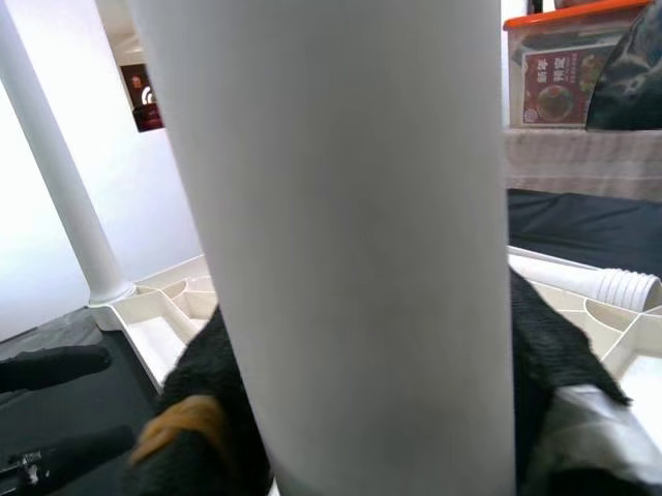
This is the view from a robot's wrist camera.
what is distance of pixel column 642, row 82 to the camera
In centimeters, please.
87.5cm

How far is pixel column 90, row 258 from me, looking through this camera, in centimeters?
49.2cm

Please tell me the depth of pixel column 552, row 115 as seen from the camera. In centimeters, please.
103.9cm

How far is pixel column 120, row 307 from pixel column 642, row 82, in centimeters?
106.4cm

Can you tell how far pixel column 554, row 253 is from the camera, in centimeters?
46.2cm

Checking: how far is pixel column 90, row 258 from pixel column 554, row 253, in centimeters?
53.3cm

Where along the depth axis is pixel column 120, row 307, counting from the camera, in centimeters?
46.4cm

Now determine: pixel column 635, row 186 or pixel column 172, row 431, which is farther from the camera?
Pixel column 635, row 186

